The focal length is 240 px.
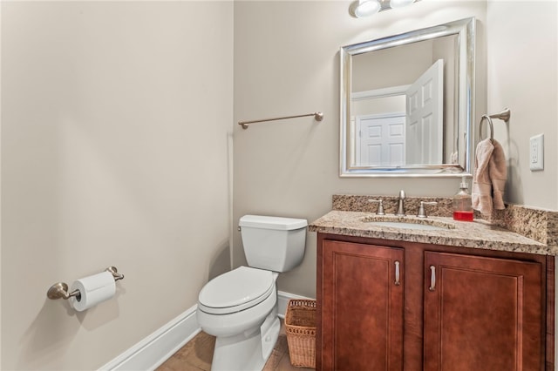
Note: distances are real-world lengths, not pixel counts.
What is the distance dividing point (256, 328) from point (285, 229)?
562mm

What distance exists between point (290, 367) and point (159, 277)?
89cm

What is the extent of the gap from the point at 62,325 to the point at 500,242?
1677mm

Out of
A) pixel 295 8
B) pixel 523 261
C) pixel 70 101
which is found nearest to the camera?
pixel 523 261

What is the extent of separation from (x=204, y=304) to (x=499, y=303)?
1162 mm

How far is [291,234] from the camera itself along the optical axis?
1.55 m

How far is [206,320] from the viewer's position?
111cm

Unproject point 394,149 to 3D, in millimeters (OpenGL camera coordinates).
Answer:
(721, 226, -1503)

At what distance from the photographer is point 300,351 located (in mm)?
1314

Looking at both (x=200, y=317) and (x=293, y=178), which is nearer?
(x=200, y=317)

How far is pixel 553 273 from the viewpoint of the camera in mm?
777

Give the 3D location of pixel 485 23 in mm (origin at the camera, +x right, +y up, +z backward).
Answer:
(1113, 873, -1301)

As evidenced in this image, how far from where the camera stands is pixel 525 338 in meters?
0.81

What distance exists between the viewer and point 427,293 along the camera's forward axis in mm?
923

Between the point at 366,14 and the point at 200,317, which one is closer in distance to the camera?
the point at 200,317

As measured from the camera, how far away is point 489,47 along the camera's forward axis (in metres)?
1.27

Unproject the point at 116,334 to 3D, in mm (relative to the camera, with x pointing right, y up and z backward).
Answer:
(-780, -717, -1155)

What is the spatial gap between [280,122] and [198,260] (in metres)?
1.14

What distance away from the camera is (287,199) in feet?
5.80

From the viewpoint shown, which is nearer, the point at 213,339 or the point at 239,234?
the point at 213,339

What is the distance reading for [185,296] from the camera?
1546 millimetres

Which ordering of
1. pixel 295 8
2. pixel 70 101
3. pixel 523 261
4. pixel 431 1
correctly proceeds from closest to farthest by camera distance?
pixel 523 261, pixel 70 101, pixel 431 1, pixel 295 8

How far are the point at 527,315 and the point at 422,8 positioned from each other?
5.25 feet
